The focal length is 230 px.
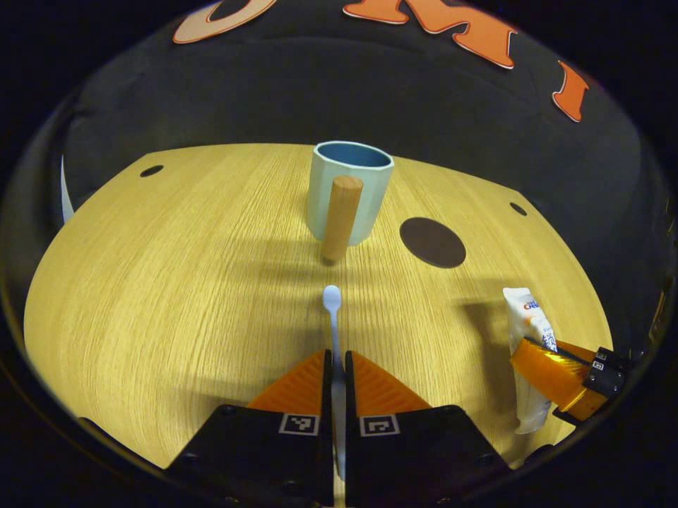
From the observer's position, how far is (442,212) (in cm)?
32.1

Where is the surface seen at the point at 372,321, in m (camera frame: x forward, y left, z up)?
(0.179, -0.028, -0.064)

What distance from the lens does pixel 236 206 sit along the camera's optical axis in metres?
0.256

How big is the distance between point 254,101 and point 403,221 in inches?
16.69

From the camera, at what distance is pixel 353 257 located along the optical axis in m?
0.228

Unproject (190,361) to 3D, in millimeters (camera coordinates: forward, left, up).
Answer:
(126, 114, -92)

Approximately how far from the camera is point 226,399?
0.114 metres

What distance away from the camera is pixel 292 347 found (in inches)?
6.06

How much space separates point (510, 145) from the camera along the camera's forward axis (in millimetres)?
389

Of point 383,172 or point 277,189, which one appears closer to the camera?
point 383,172

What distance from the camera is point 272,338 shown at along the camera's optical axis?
155 millimetres

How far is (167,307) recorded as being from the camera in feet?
0.495

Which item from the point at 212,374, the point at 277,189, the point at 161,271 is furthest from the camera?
the point at 277,189

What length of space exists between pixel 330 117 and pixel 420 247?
1.229 ft

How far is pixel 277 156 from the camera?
0.376 metres

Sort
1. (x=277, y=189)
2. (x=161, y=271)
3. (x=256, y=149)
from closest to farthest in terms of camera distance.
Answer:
(x=161, y=271)
(x=277, y=189)
(x=256, y=149)

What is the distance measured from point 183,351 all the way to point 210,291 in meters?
0.066

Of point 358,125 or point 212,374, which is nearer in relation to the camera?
point 212,374

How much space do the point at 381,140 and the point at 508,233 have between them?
355mm

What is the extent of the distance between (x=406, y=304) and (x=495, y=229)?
0.264 meters

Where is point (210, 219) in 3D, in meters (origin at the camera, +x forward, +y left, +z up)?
(0.235, 0.152, 0.048)

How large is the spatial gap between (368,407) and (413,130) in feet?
1.797

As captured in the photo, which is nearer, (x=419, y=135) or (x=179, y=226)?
(x=179, y=226)
